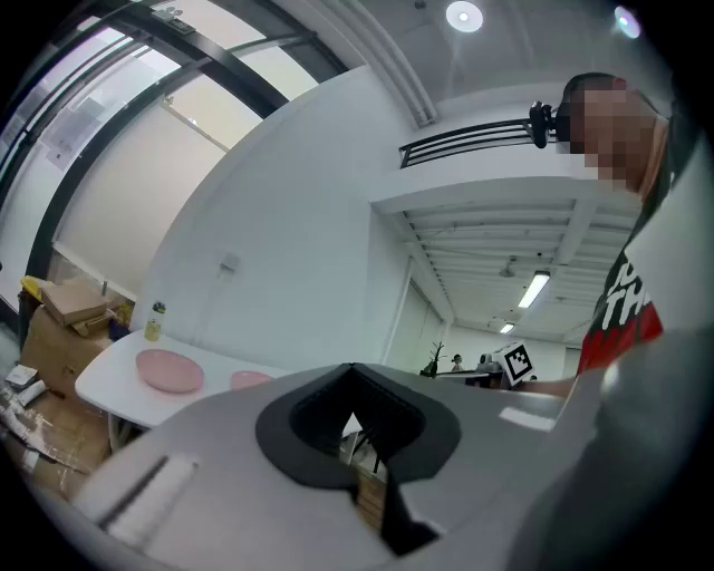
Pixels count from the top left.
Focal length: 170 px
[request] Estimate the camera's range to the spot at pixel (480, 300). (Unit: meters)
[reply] It's 3.304 meters away.
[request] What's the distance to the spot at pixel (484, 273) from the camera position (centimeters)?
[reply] Somewhere near 237.2 centimeters.
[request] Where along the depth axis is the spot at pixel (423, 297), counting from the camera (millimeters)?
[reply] Somewhere near 3463 millimeters.
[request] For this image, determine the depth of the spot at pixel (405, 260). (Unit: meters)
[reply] It's roughly 2.339 meters from the lens.
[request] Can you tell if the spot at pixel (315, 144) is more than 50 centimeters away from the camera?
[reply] Yes.
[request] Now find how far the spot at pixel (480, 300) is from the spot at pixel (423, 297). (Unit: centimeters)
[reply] They're about 139.1 centimeters apart.
